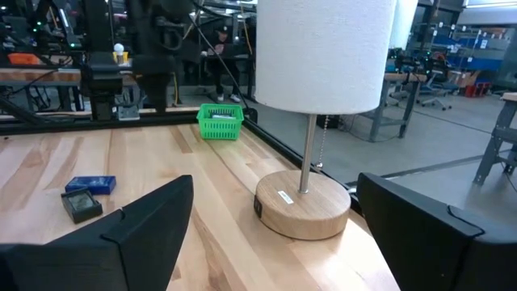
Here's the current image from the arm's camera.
Should the green basket at column 218, row 128 go down or up in the frame in order to reach the lamp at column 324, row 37?
Up
To put the green basket at column 218, row 128 at the blue box at column 99, row 184, which way in the frame must it move? Answer with up or down.
Down
Is the width of the green basket at column 218, row 128 greater than 20 centimeters? Reply YES or NO.
NO
Against the blue box at column 99, row 184 as a reference, what is the depth of the lamp relative to the camera? Answer farther or closer.
Closer
